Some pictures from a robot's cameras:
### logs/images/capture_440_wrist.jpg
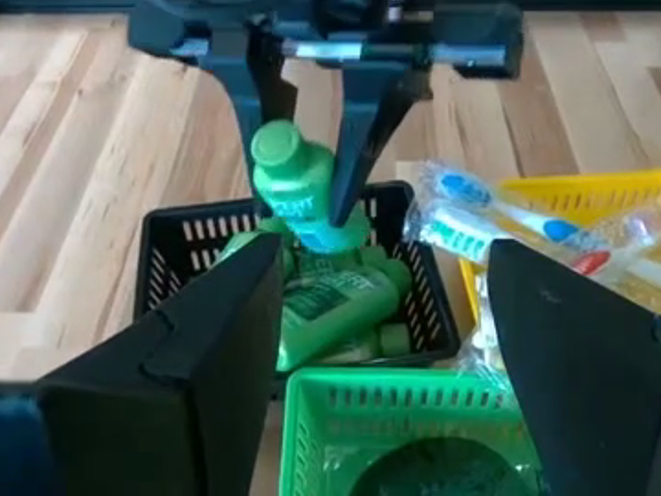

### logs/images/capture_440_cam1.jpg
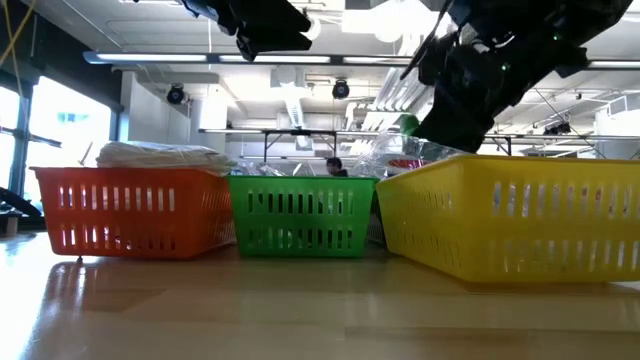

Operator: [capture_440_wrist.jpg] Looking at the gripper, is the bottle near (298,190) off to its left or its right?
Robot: left
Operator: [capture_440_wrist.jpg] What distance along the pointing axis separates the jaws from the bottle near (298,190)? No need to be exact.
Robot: 6 inches
